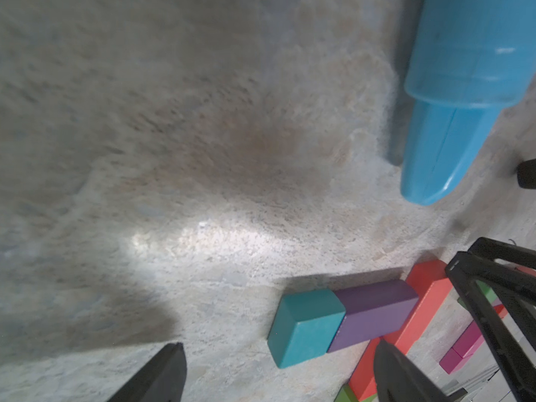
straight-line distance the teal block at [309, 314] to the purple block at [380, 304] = 4.6 centimetres.
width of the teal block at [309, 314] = 3.9 centimetres.
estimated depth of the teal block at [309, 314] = 11.0 centimetres.
